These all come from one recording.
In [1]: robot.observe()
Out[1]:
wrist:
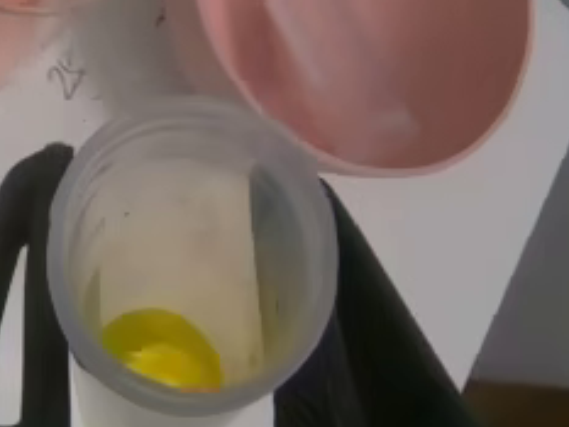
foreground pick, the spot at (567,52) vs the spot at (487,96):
the spot at (487,96)
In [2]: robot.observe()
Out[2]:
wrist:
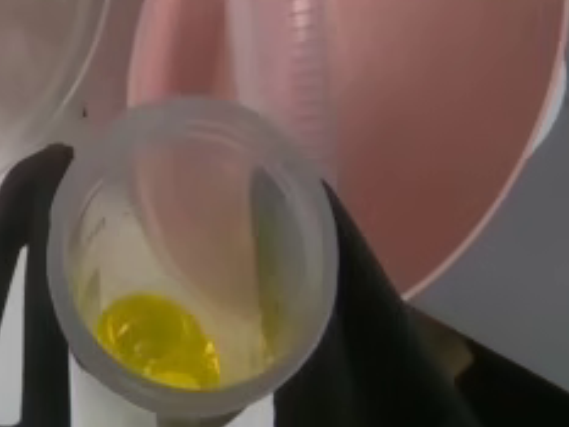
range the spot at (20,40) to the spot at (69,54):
0.017 m
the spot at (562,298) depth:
0.623 m
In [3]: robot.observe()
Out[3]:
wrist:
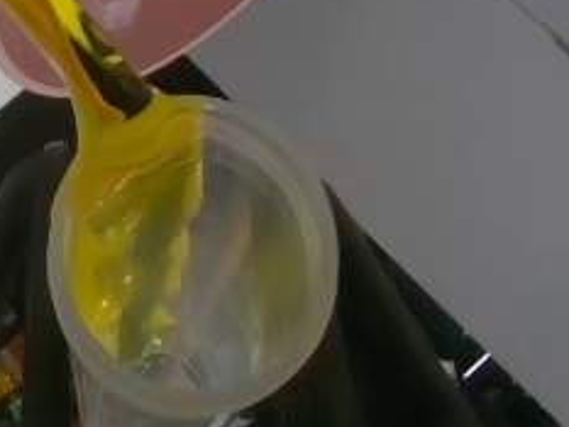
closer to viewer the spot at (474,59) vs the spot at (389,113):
the spot at (474,59)
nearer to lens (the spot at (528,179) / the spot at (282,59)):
the spot at (528,179)
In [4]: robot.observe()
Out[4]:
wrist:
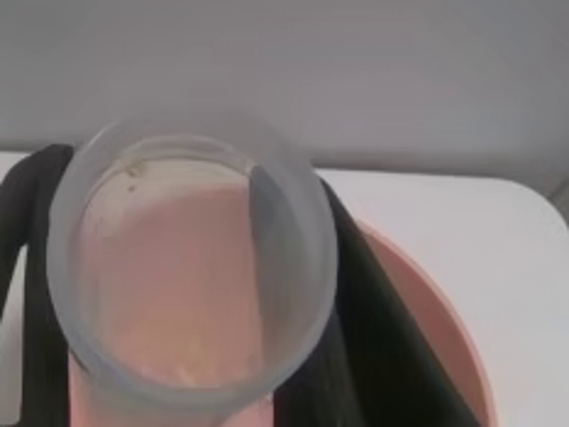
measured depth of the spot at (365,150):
0.391 m
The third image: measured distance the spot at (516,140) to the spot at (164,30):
0.281 m
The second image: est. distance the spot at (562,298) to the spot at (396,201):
0.389 m
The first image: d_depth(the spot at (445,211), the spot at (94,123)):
0.095 m
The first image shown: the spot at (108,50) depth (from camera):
0.316 m
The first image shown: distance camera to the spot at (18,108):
0.292 m
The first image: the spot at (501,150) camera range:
0.428 m
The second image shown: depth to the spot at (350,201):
0.277 m
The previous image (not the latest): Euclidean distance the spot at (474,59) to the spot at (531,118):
0.042 m
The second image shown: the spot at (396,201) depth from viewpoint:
0.273 m
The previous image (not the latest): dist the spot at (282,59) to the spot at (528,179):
0.202 m
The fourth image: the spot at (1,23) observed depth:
0.285 m
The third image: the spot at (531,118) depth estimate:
0.451 m
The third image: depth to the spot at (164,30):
0.244 m
